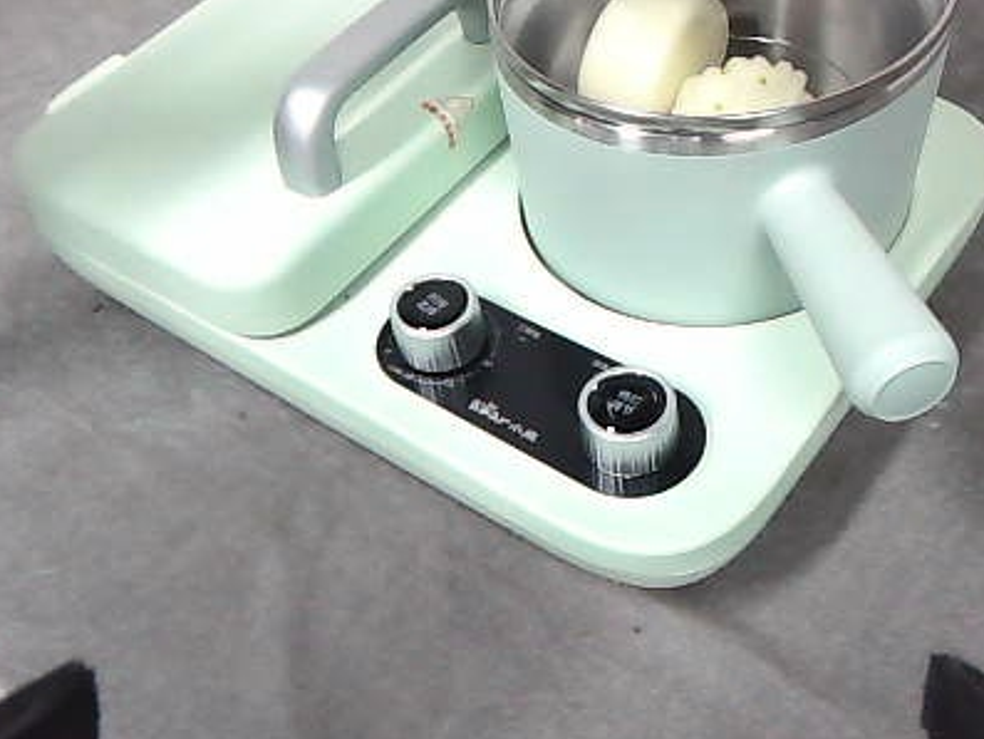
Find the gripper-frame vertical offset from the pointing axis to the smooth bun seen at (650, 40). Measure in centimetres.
up: 5.6

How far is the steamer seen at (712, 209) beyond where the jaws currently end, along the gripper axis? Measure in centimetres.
25.8

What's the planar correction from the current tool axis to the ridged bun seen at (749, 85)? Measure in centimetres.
right: 8.6, up: 4.1

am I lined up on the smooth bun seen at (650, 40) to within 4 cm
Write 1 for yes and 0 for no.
0

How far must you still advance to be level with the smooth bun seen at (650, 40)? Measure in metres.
0.325

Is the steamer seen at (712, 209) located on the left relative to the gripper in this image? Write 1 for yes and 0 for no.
0

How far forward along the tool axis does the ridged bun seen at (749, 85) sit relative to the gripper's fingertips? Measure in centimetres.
31.4

